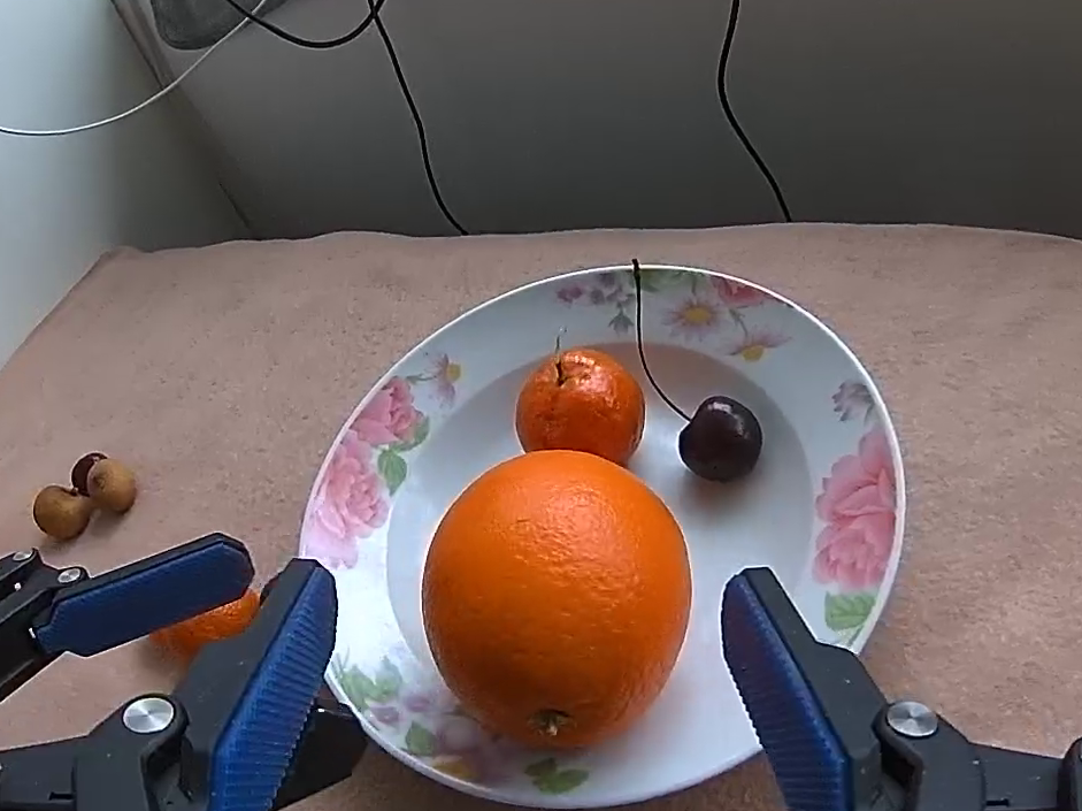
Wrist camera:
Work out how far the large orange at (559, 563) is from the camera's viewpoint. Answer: I'd estimate 139 millimeters.
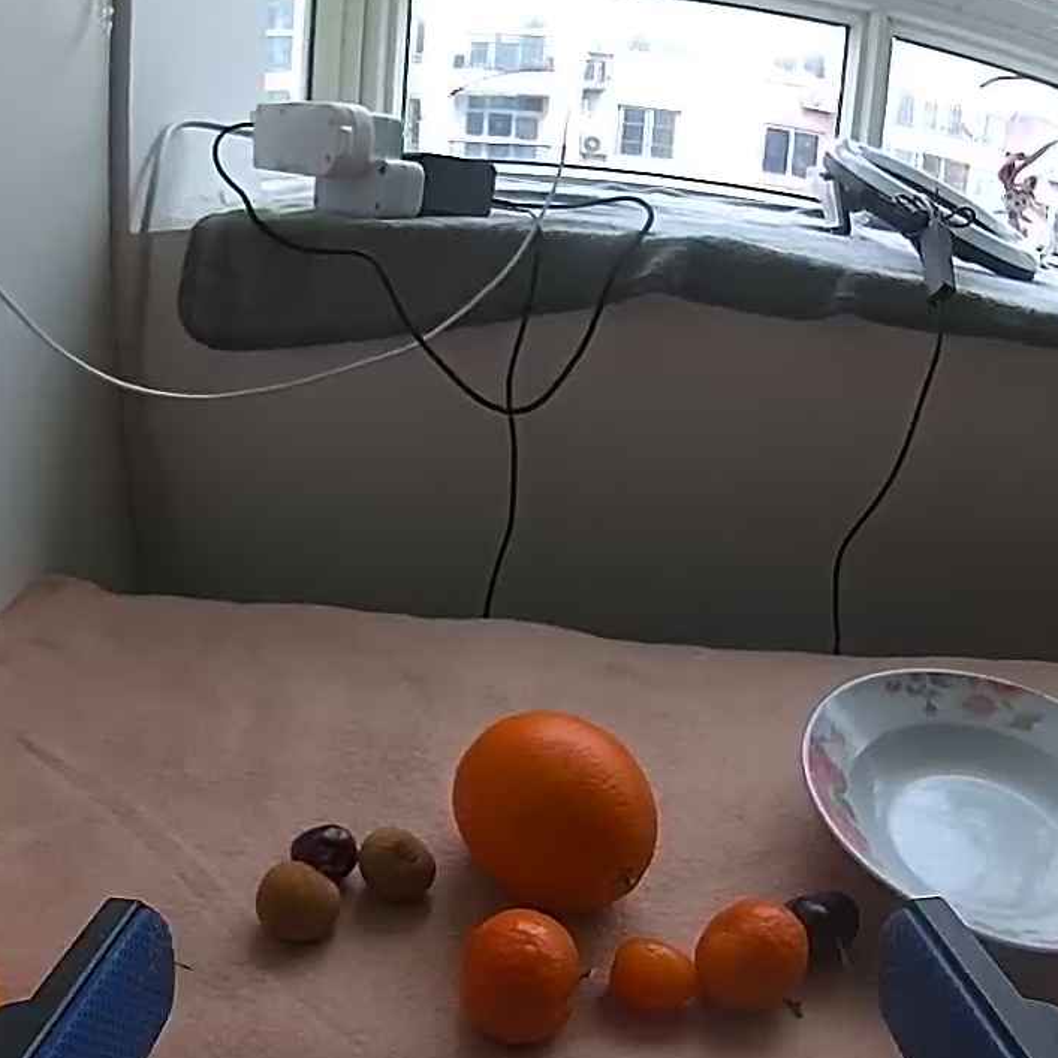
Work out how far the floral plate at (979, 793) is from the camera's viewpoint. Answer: I'd estimate 375 millimeters.
